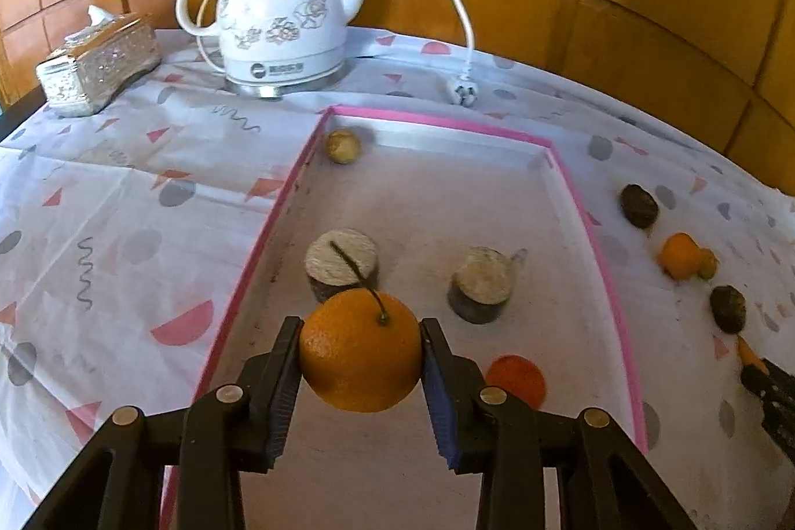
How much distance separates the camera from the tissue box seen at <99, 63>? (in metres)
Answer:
0.335m.
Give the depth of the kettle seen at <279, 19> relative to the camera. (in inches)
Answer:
11.6in.
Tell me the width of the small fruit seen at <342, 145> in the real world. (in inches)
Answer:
1.1in.
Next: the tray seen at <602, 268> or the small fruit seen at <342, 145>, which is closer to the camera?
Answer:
The tray.
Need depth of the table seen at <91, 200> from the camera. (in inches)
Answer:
9.3in.
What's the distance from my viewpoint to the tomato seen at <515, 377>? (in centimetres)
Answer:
12.9cm.
